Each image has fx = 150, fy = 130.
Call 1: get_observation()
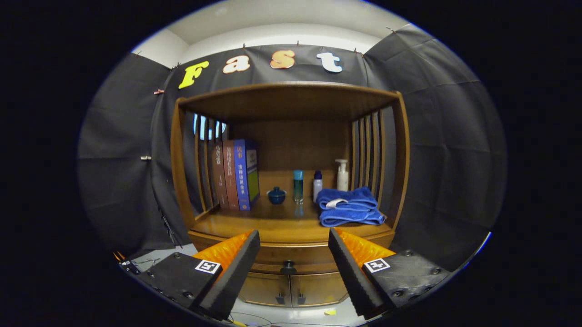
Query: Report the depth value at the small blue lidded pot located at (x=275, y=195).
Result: 518 millimetres
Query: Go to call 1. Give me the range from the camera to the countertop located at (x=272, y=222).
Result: 395 millimetres
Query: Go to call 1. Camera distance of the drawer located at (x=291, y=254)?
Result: 288 millimetres
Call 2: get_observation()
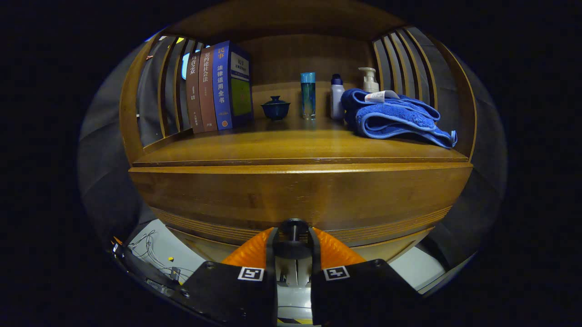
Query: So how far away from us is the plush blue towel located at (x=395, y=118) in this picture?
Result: 145 millimetres
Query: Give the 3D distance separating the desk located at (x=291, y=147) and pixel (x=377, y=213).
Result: 112 millimetres
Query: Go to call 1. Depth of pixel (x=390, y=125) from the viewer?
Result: 866 millimetres
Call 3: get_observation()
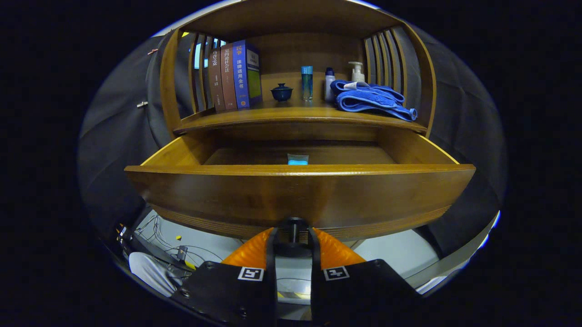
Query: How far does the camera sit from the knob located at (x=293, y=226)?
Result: 128 millimetres
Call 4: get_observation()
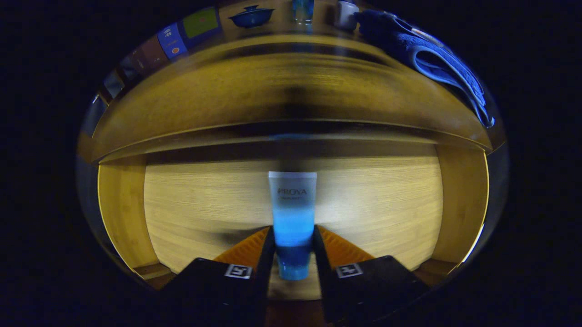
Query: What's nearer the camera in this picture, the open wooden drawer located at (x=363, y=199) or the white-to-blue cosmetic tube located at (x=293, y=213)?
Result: The white-to-blue cosmetic tube
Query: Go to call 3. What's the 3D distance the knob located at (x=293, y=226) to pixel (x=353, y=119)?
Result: 207 millimetres
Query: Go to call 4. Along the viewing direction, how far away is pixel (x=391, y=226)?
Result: 140 millimetres
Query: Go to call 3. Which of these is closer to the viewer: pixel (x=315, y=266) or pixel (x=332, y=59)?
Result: Pixel (x=315, y=266)
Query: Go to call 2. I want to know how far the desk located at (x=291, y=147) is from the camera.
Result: 144 millimetres
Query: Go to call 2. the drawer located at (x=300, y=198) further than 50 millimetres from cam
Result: Yes
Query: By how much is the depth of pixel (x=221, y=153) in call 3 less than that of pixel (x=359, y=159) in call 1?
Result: 177 millimetres
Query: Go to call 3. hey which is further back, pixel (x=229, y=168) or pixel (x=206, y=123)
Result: Pixel (x=206, y=123)
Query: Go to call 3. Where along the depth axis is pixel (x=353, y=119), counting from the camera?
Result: 221 millimetres
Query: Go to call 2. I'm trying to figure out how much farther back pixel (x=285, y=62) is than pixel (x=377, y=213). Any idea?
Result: 220 millimetres
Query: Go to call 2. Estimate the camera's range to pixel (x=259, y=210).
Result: 125 millimetres
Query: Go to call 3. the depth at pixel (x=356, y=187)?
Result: 114 millimetres
